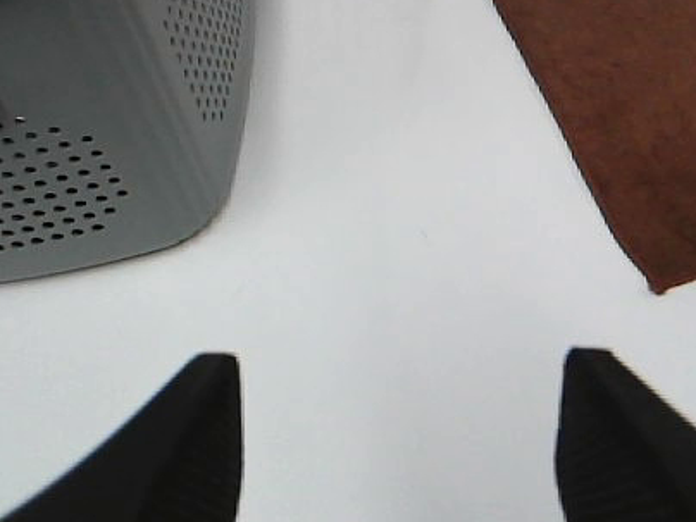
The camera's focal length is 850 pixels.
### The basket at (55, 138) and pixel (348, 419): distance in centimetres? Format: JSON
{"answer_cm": 18.1}

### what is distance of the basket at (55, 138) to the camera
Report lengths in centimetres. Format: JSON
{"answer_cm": 38.3}

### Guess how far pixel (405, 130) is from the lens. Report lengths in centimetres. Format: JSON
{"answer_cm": 49.0}

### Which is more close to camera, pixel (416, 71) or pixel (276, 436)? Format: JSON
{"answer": "pixel (276, 436)"}

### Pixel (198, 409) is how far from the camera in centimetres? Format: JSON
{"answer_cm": 10.1}

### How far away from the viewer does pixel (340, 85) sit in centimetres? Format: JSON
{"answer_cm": 52.2}

